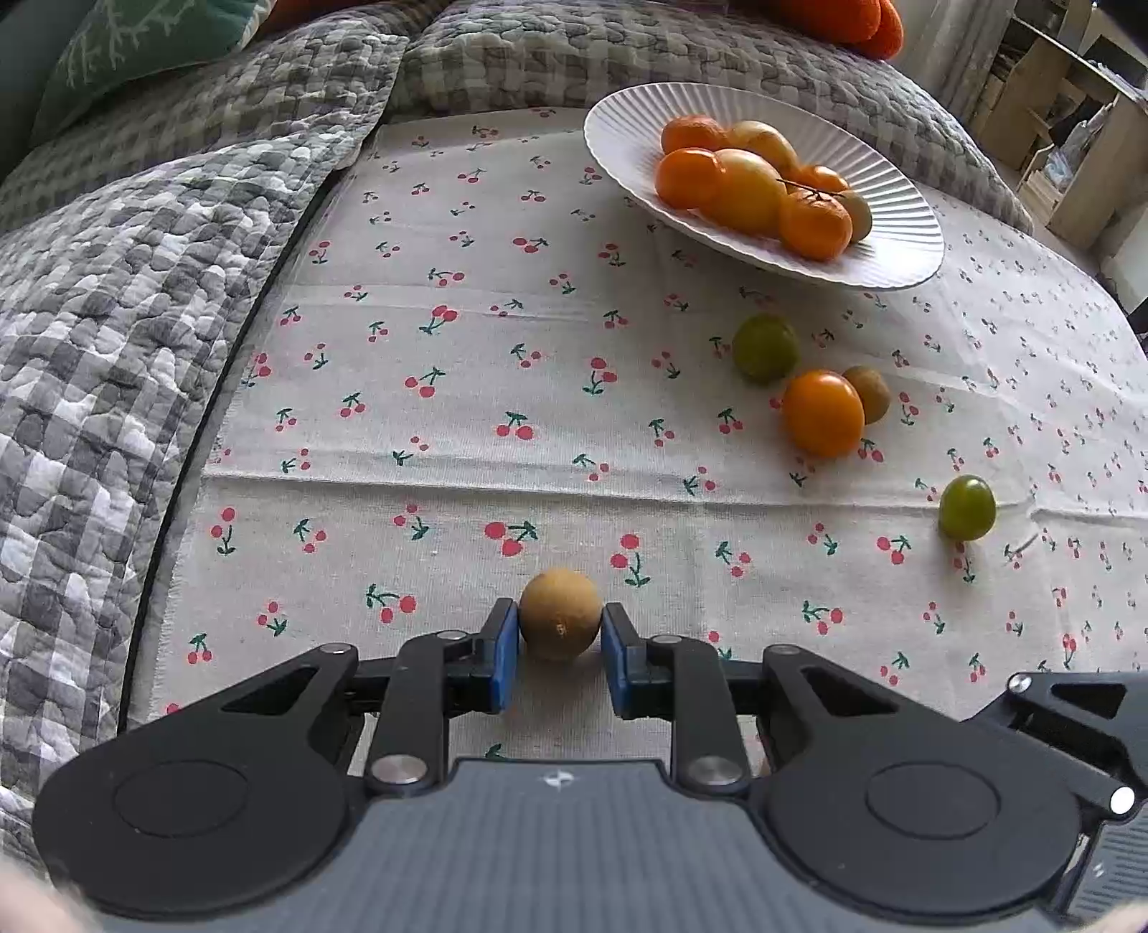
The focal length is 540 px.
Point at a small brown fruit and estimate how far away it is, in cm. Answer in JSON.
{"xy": [560, 623], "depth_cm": 13.8}
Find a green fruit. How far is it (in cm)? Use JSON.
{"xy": [765, 347], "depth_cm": 20.0}
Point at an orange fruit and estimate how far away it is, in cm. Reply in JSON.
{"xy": [822, 413], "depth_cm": 18.2}
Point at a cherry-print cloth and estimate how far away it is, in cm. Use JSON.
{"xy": [467, 374], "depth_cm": 21.0}
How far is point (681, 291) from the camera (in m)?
0.235
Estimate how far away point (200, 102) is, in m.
0.249
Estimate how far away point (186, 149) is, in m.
0.255
